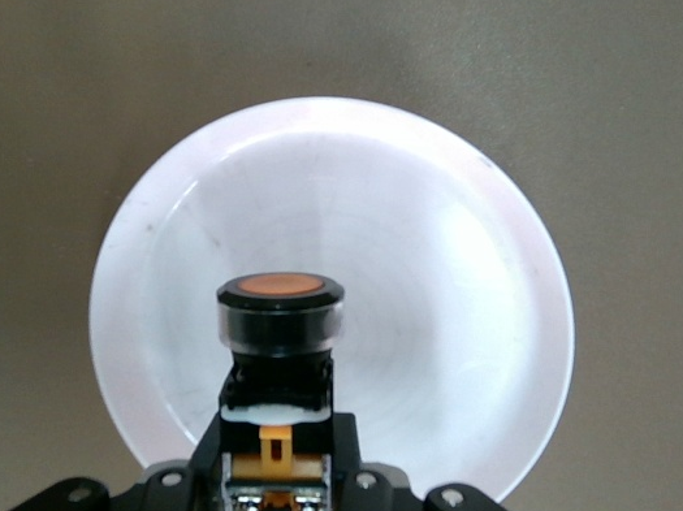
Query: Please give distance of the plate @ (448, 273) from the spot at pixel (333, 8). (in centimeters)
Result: 10.8cm
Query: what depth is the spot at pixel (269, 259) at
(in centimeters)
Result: 20.0cm
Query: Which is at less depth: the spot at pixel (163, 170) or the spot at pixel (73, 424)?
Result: the spot at pixel (163, 170)
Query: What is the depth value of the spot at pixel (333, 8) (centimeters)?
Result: 18.5cm
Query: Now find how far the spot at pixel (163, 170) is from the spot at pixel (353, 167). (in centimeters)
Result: 7.0cm
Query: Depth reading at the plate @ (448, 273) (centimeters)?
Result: 19.6cm
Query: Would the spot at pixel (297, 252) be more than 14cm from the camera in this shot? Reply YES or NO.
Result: YES
